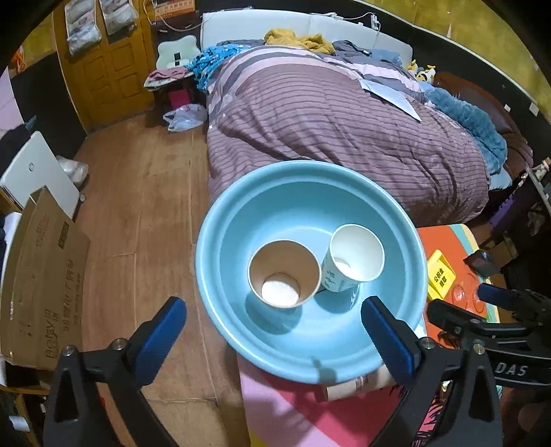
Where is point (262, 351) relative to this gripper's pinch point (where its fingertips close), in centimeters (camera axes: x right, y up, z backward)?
(-0.8, -6.9, -4.2)

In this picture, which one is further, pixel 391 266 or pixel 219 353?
pixel 219 353

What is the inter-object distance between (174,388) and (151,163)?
126.7 centimetres

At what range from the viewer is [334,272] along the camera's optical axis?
0.233 meters

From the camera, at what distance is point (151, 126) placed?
4.588 feet

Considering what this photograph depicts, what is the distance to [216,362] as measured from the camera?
660mm

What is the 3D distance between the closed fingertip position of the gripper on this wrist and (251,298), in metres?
0.142

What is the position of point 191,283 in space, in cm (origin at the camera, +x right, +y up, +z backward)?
(-32.5, -18.7, -80.1)

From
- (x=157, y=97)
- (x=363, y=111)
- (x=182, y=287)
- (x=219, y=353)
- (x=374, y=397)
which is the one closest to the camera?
(x=374, y=397)

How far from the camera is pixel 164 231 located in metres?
0.913

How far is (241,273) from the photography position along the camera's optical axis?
0.272m

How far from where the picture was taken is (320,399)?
21.6 centimetres

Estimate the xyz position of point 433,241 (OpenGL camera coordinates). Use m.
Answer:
(0.334, -0.007, -0.342)

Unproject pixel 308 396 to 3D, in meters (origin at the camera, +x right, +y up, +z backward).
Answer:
(0.048, -0.211, -0.220)

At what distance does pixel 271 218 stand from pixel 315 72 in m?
0.494

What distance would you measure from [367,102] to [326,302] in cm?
54.1

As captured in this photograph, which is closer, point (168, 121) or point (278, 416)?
point (278, 416)

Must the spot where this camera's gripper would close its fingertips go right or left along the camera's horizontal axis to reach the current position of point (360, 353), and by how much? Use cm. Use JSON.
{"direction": "right", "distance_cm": 8.9}

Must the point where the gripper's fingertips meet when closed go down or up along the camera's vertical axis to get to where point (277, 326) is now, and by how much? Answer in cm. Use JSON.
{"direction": "down", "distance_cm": 7.5}

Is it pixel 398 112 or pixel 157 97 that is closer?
pixel 398 112

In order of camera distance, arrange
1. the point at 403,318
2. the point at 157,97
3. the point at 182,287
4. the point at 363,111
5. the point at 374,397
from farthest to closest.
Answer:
the point at 157,97, the point at 182,287, the point at 363,111, the point at 374,397, the point at 403,318

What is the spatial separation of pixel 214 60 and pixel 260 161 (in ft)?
3.886

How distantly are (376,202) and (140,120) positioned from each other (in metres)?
2.110

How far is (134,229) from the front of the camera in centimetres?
91.2

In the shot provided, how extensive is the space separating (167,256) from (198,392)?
1.923 feet

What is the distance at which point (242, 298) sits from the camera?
249 millimetres

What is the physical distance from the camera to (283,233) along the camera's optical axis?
326 mm
